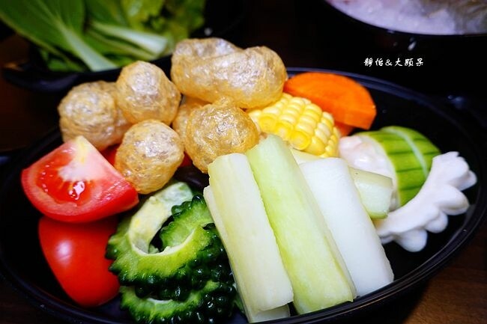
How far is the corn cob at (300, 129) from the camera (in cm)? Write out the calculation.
Endpoints: (250, 111), (338, 156)
Real size ≈ 5.5 cm
Size in the image = √((338 - 250)² + (156 - 111)²) = 99 px
Focal length ≈ 320 px
Depth = focal length × real size / size in the image = 320 × 5.5 / 99 = 17.8 cm
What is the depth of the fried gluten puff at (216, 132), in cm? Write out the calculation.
Endpoints: (186, 153), (251, 118)
Real size ≈ 3.8 cm
Size in the image = √((251 - 186)² + (153 - 118)²) = 74 px
Depth = focal length × real size / size in the image = 320 × 3.8 / 74 = 16.4 cm
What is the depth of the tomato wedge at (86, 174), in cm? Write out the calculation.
Endpoints: (41, 212), (110, 164)
Real size ≈ 4.0 cm
Size in the image = √((110 - 41)² + (212 - 164)²) = 84 px
Depth = focal length × real size / size in the image = 320 × 4.0 / 84 = 15.2 cm
